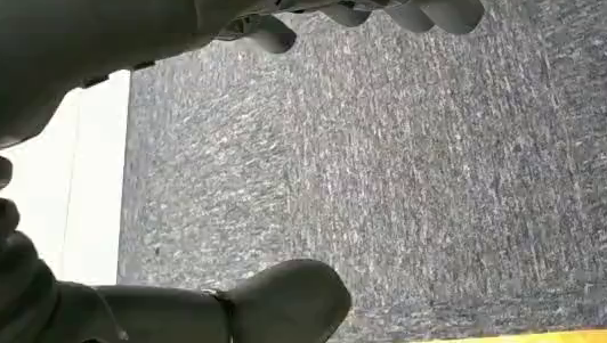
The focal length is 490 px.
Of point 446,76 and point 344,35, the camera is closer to point 446,76.
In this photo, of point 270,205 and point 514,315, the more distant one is point 270,205.
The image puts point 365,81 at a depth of 78.2 centimetres.
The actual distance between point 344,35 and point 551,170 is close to 42.5 centimetres.
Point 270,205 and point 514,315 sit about 46.0 centimetres from each other.
